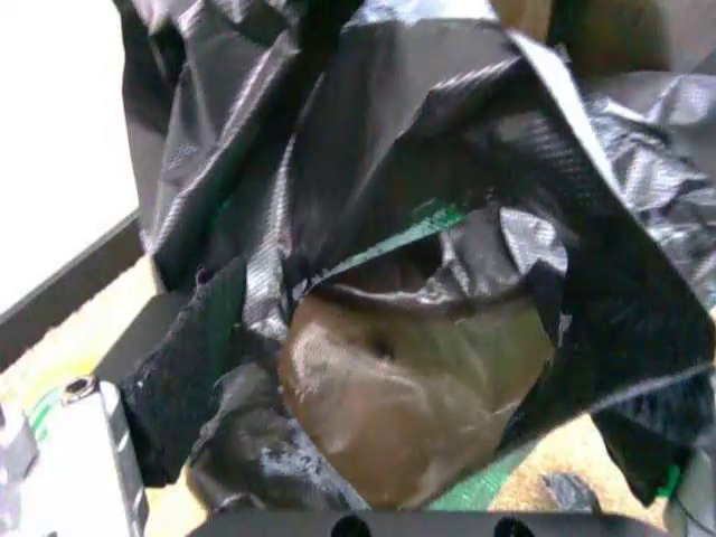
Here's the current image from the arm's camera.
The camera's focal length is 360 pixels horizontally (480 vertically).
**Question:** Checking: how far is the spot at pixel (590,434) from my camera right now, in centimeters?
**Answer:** About 35.8 centimeters

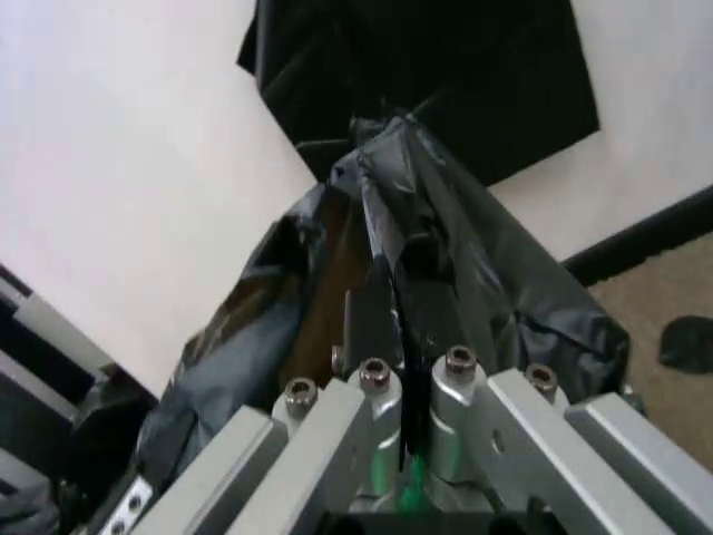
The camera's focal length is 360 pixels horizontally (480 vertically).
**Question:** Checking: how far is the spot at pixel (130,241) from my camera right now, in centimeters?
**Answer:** About 61.0 centimeters

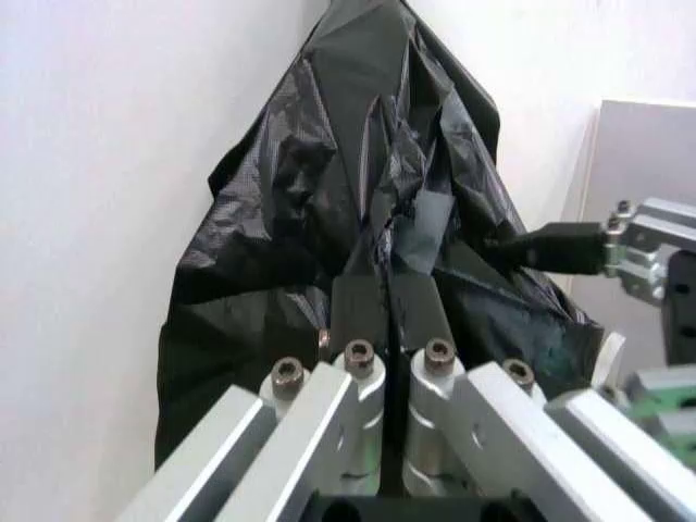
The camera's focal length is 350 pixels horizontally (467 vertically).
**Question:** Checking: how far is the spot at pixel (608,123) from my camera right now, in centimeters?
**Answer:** About 61.1 centimeters

